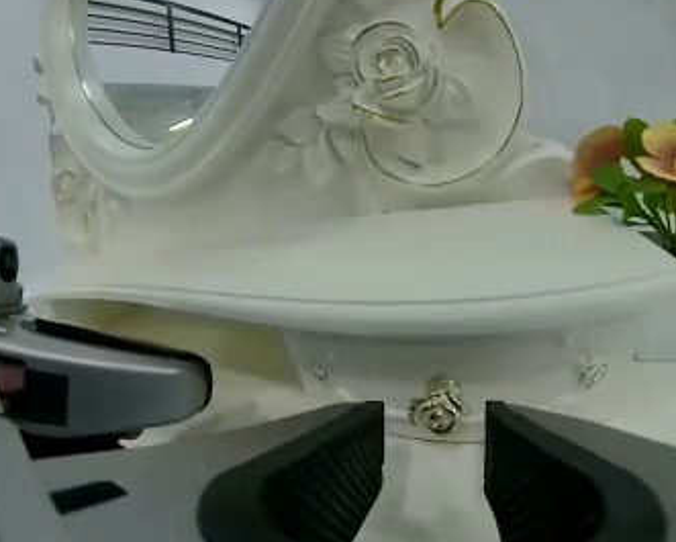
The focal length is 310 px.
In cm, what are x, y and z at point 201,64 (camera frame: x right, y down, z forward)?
(-172.1, -231.2, 323.3)

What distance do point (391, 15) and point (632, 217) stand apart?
19.5 cm

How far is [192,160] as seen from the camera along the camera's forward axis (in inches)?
10.68

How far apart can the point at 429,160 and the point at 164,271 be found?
7.88 inches

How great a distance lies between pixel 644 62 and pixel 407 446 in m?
0.311

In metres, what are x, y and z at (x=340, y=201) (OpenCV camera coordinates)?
(0.000, -0.054, 0.241)

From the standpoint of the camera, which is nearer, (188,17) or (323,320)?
(323,320)

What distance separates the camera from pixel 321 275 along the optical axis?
5.86 inches

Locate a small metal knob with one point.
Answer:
[433,414]

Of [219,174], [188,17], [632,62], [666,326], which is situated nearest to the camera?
[666,326]

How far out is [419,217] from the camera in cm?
19.4

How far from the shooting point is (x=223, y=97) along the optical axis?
23.1 centimetres

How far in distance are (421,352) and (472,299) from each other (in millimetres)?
41

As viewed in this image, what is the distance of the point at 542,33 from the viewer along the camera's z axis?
151 millimetres

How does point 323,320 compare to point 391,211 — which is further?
point 391,211

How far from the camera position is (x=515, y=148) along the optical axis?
16.5 centimetres

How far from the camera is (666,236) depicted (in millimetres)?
96

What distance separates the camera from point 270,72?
0.684ft
